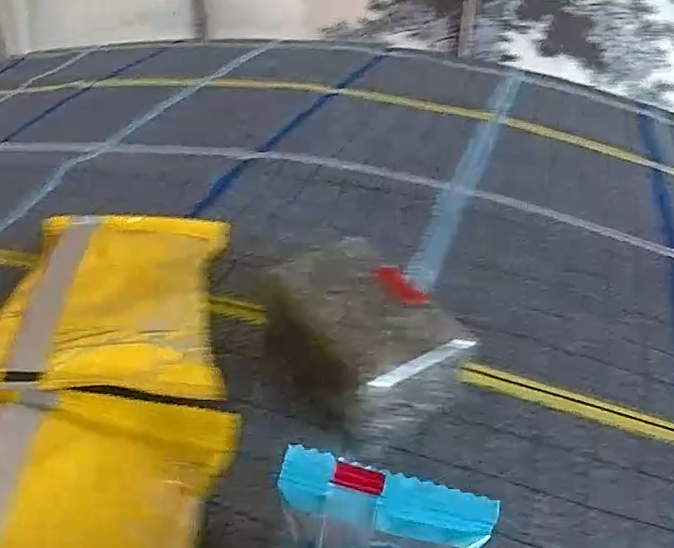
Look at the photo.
Tell me if the surface at <512, 277> is nearer to the camera than 0.48 metres.
a) No
b) Yes
Answer: b
Say how far the surface at <552, 468> is from the surface at <512, 277>.
a) 0.399 metres
b) 0.184 metres
c) 0.085 metres
d) 0.865 metres
Answer: c
How far away from the viewer does the surface at <552, 468> sit?
a) 0.044 metres
b) 0.079 metres
c) 0.025 metres
d) 0.142 metres
Answer: d
Estimate how far from the lens the surface at <472, 530> is.
a) 0.186 metres
b) 0.088 metres
Answer: b
